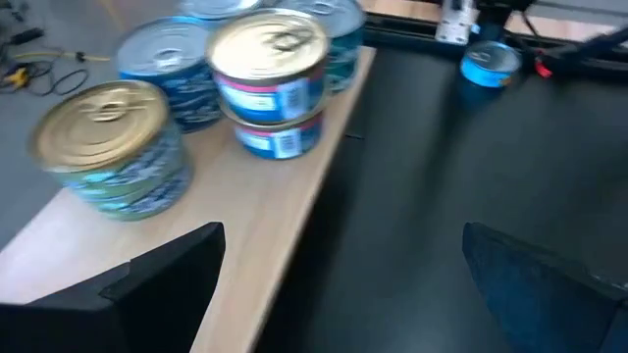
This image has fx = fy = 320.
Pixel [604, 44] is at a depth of 50 cm.
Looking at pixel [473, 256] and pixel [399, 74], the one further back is pixel [399, 74].
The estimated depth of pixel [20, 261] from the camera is 22 cm.
